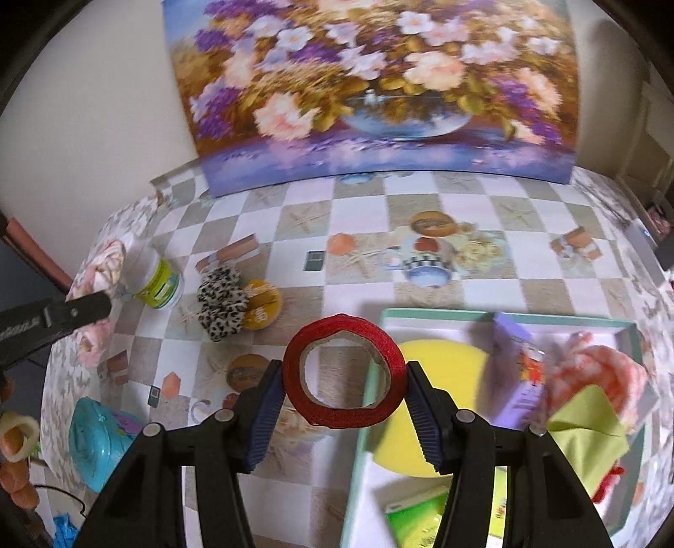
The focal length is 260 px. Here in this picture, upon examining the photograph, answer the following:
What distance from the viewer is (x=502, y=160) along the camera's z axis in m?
0.276

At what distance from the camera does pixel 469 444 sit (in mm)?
61

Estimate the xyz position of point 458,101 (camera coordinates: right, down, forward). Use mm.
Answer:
(147, -247, 233)

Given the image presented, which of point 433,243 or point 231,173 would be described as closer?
point 433,243

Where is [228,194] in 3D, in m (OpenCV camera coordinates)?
(-0.182, -0.166, 0.365)

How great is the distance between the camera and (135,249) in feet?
0.674

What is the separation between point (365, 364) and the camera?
0.210 metres

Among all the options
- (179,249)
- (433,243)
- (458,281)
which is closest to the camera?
(458,281)

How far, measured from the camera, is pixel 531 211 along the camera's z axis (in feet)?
0.828

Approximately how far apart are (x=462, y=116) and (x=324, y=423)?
0.360 m

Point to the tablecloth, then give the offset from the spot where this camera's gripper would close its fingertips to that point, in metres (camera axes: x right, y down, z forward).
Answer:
(497,236), offset (0.172, -0.104, 0.115)

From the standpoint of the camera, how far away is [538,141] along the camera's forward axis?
0.238m

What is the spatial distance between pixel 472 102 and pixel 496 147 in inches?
2.89

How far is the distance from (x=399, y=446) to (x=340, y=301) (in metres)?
0.139

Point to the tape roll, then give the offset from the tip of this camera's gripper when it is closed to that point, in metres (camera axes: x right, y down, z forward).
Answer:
(343, 377), offset (0.001, 0.030, 0.078)

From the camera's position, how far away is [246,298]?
233 millimetres

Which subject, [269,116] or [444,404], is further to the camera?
[269,116]

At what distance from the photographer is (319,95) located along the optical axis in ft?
0.824

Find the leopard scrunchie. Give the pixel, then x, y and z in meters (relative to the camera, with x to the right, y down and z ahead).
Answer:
(222, 304), at (-0.108, 0.007, 0.218)

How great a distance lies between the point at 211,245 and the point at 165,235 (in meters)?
0.133
